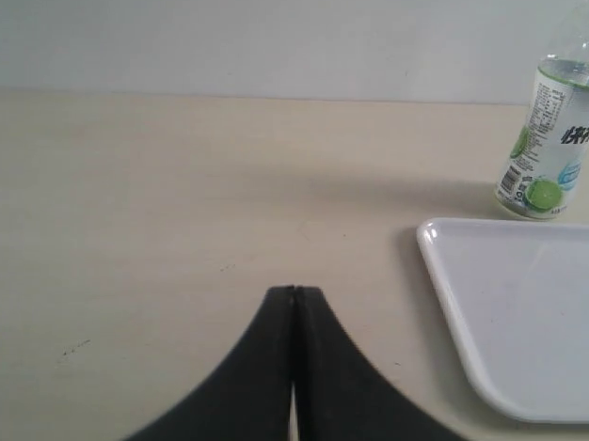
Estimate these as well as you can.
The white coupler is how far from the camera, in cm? No white coupler in this image.
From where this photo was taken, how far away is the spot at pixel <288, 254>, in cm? 39.8
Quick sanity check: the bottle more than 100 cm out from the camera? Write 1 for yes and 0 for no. 0
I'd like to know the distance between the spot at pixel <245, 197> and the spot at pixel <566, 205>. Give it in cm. 31.4
